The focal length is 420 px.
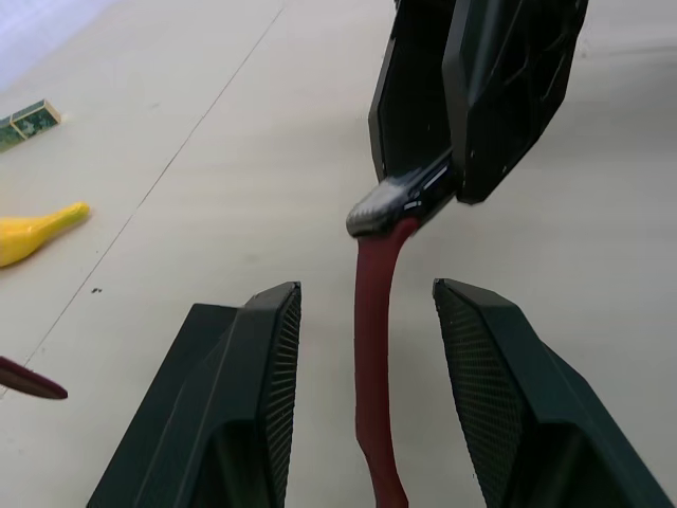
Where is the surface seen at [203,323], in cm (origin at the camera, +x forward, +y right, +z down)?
(21.4, -6.9, 3.6)

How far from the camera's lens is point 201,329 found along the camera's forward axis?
21.1 centimetres

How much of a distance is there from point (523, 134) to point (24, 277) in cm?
32.3

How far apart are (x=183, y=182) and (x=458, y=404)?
0.28m

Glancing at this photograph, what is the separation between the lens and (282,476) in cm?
7.1

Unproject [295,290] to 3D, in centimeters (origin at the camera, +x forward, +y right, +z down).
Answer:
(8.7, -0.9, 0.8)

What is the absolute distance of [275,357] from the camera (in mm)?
67

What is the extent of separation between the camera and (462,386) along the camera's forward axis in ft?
0.27

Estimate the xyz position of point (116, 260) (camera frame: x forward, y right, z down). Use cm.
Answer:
(26.9, -14.4, 0.5)

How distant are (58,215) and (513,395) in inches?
13.13

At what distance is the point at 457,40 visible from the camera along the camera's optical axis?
0.269 feet

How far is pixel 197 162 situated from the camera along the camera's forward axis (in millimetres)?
321

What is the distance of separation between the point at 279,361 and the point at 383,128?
0.256 ft

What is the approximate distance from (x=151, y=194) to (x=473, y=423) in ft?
0.96

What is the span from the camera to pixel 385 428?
0.10 meters

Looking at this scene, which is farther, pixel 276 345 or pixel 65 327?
pixel 65 327

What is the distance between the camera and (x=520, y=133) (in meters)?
0.09

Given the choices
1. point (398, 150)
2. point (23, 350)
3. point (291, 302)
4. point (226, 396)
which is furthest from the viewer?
point (23, 350)

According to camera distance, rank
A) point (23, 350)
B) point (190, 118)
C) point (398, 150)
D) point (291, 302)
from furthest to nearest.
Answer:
point (190, 118) > point (23, 350) > point (398, 150) > point (291, 302)

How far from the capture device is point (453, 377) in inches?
3.49

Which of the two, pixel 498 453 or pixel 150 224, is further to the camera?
pixel 150 224

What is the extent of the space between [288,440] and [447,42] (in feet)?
0.28

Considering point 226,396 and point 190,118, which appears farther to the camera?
point 190,118
